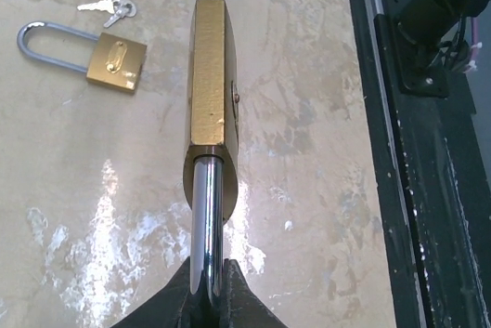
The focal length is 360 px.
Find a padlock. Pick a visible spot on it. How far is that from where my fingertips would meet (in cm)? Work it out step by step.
Where the fingertips would meet: at (213, 268), depth ≈ 14.8 cm
Padlock: at (114, 66), depth ≈ 34.1 cm
Forward = object depth - fingertip depth = 34.1 - 14.8 = 19.3 cm
Right of the fingertips ≈ -10.4 cm
Down from the fingertips ≈ -15.9 cm
Distance = √(forward² + right² + down²) = √(19.3² + (-10.4)² + (-15.9)²) = 27.1 cm
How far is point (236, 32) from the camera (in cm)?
41.6
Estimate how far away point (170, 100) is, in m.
0.362
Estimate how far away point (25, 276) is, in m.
0.276
